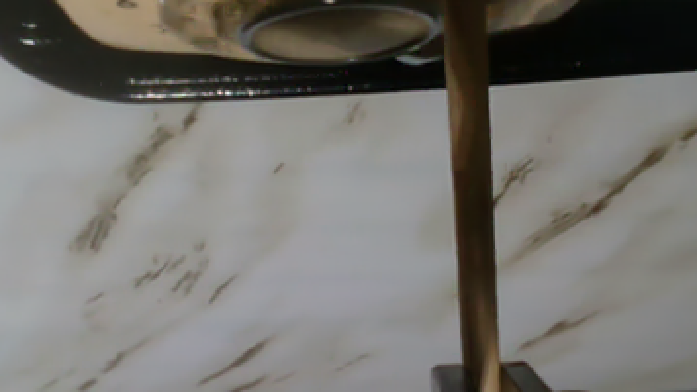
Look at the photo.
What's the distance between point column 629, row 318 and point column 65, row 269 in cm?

30.7 centimetres

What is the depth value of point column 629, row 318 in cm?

50.4 centimetres

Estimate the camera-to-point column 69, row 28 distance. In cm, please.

28.2 centimetres

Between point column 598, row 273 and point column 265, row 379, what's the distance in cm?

20.9 centimetres

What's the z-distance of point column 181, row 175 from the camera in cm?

37.1 centimetres

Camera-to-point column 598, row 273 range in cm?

46.0 centimetres

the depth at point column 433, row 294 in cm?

46.7 centimetres

